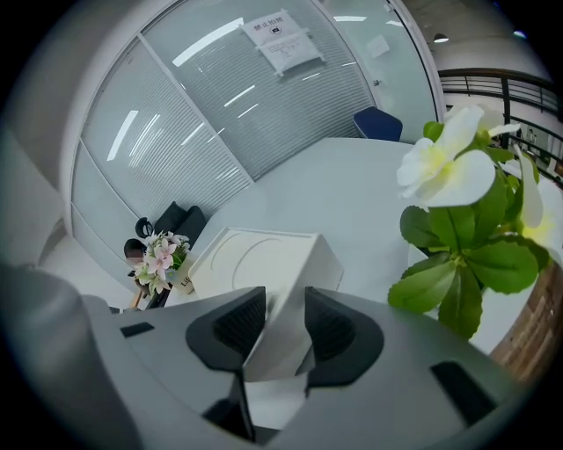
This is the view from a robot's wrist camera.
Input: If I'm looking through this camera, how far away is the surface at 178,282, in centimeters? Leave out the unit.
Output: 30.7
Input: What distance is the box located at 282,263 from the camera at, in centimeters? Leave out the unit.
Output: 13.2
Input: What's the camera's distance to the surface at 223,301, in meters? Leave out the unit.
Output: 0.074
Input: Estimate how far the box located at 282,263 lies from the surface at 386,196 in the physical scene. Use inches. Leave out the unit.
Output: 8.4
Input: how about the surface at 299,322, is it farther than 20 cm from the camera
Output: no
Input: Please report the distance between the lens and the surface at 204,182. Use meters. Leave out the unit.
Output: 0.828
